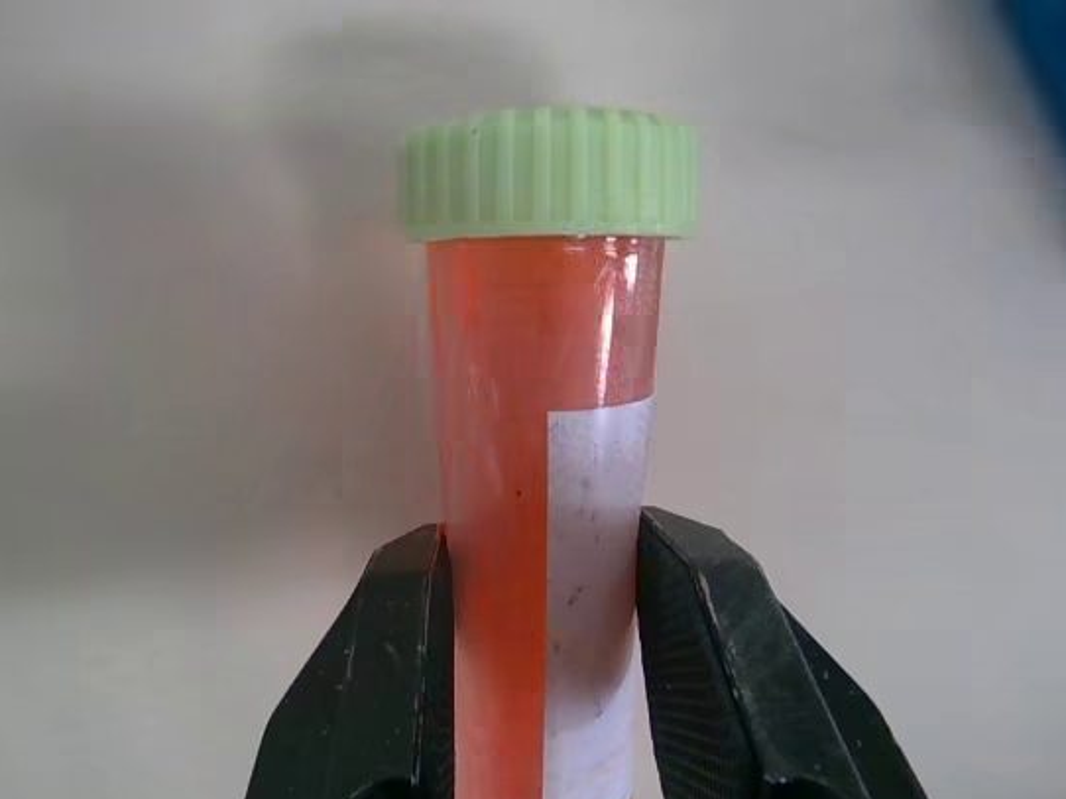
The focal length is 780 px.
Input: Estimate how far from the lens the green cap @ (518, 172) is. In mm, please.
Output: Around 75 mm.
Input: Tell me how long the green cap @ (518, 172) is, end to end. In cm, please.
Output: Probably 3.0 cm.
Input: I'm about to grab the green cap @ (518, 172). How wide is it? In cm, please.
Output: It's about 1.1 cm across.
